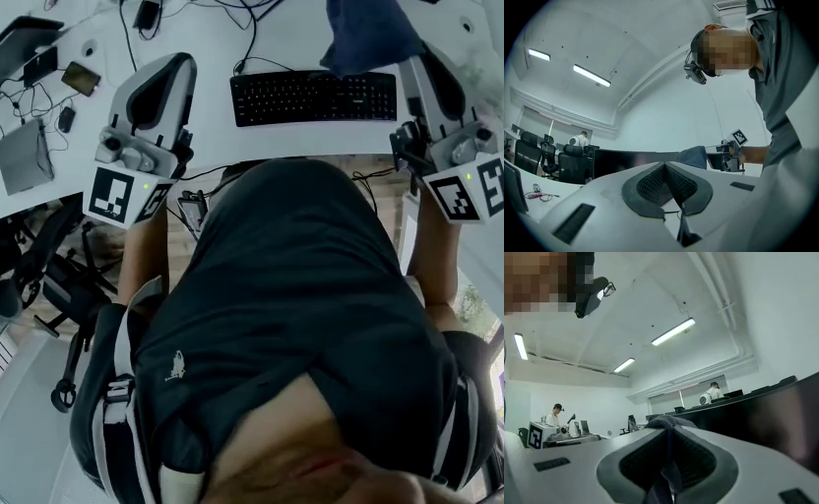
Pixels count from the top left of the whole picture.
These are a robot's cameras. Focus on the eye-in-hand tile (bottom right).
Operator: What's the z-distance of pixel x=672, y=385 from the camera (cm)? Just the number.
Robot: 398.4
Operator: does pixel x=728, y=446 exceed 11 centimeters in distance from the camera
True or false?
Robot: false
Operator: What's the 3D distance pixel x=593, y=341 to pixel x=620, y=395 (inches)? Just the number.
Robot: 107.1
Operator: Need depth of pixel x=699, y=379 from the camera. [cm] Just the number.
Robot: 349.6
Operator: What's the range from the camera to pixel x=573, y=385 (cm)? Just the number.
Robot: 378.2
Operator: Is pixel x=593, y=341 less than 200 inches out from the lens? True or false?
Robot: true
